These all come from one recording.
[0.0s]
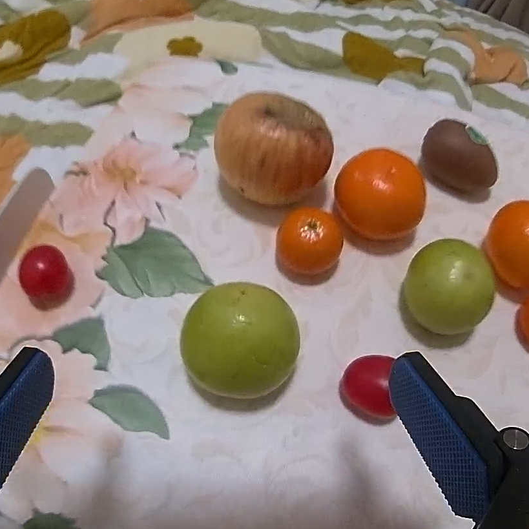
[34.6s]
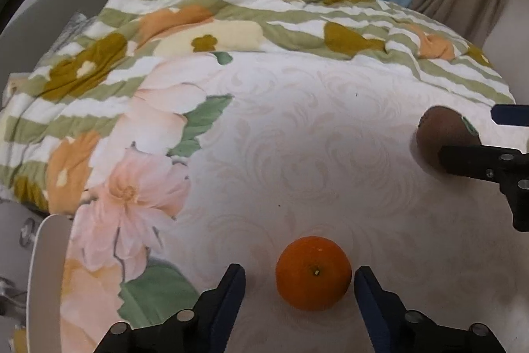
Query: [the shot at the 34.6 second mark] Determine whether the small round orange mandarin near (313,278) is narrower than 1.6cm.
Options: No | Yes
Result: No
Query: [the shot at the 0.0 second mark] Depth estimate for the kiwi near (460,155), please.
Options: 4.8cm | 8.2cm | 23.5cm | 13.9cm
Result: 23.5cm
